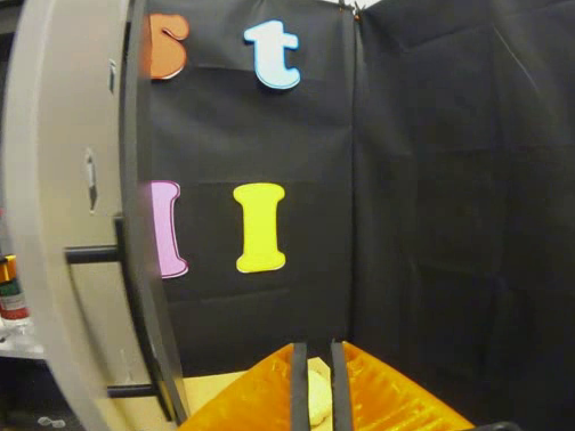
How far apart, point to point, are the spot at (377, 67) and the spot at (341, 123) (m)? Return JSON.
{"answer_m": 0.238}
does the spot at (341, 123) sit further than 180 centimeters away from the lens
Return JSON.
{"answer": false}
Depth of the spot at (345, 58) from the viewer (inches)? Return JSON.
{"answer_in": 44.1}
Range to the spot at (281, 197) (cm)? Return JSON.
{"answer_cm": 107.0}
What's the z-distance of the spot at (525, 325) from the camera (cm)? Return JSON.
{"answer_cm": 63.4}
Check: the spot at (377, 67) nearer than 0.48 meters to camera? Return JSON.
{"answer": false}
